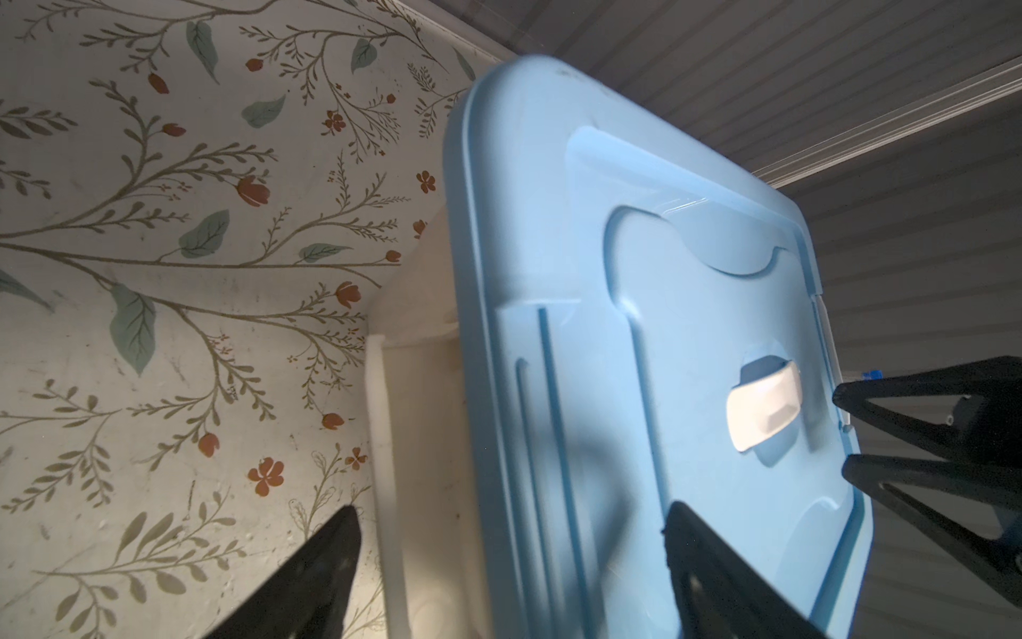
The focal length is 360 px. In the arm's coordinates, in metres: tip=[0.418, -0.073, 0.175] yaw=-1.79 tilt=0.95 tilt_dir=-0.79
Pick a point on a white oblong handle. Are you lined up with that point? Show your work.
White oblong handle: at (764, 404)
Where the gripper would land if lowered vertically: (508, 527)
Gap right in the picture ~ 0.139 m
Gap up in the picture ~ 0.034 m
Picture right, in the arm's axes = (cos(yaw), sin(yaw)) = (cos(-1.79), sin(-1.79)) = (-0.217, -0.976)
Picture up, in the arm's axes = (-sin(yaw), cos(yaw)) = (0.976, -0.217)
Move = gap right * picture right + gap up * picture up = 0.139 * (-0.217, -0.976) + 0.034 * (0.976, -0.217) = (0.003, -0.143) m
Goal = tip + move = (0.418, -0.073) + (0.003, -0.143) = (0.421, -0.216) m
Length of the move = sqrt(0.003**2 + (-0.143)**2) = 0.143 m
Lined up (within 0.02 m)? 0.143 >= 0.02, so no
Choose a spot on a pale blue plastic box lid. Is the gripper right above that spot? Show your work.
Pale blue plastic box lid: at (636, 278)
Where the gripper would land if lowered vertically: (508, 527)
Gap right in the picture ~ 0.038 m
Gap up in the picture ~ 0.069 m
Picture right, in the arm's axes = (cos(yaw), sin(yaw)) = (cos(-1.79), sin(-1.79)) = (-0.217, -0.976)
Picture up, in the arm's axes = (-sin(yaw), cos(yaw)) = (0.976, -0.217)
Move = gap right * picture right + gap up * picture up = 0.038 * (-0.217, -0.976) + 0.069 * (0.976, -0.217) = (0.059, -0.052) m
Goal = tip + move = (0.418, -0.073) + (0.059, -0.052) = (0.477, -0.125) m
Length of the move = sqrt(0.059**2 + (-0.052)**2) = 0.079 m
Lined up (within 0.02 m)? 0.079 >= 0.02, so no
